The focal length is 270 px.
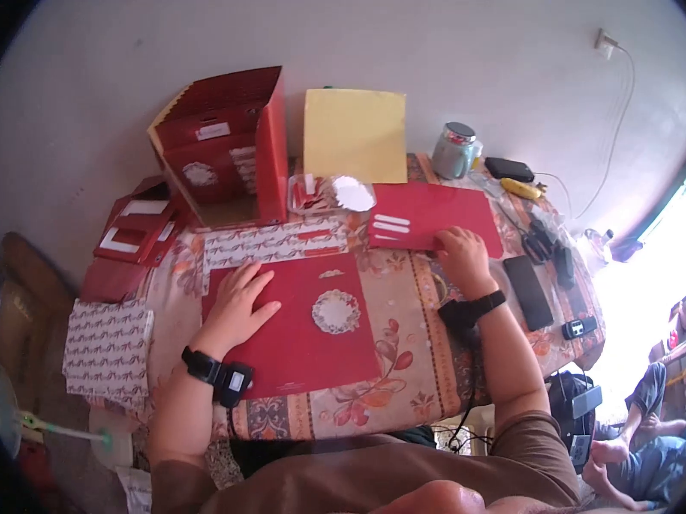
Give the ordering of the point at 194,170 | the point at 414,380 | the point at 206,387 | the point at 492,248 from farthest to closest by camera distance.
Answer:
the point at 492,248
the point at 194,170
the point at 414,380
the point at 206,387

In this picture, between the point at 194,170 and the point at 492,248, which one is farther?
the point at 492,248

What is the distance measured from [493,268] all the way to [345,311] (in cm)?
28.5

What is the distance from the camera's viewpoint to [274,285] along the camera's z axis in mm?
417

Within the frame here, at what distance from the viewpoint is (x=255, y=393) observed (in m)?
0.33

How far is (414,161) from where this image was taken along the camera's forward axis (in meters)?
0.61

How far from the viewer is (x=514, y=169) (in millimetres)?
607

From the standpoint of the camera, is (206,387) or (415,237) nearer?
(206,387)

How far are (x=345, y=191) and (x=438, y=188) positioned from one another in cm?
22.1

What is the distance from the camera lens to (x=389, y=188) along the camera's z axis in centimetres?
52.4

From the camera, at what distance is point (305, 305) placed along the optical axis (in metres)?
0.40

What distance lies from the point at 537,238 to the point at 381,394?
1.528ft

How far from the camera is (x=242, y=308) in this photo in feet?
1.13

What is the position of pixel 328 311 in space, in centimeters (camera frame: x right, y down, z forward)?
(-2.3, 8.4, 39.9)

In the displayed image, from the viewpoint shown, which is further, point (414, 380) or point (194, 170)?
point (194, 170)

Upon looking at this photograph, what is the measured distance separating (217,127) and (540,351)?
2.149 ft

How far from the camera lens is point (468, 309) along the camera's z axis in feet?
1.23

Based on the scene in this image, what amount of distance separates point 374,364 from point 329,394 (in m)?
0.08

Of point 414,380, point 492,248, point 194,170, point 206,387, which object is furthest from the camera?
point 492,248

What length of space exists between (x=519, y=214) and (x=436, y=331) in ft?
1.25

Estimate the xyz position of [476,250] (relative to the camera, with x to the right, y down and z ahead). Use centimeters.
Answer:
(20.7, -0.9, 37.4)

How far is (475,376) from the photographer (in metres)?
0.34

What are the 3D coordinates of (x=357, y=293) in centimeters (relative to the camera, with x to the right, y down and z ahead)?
(2.2, 5.8, 41.7)
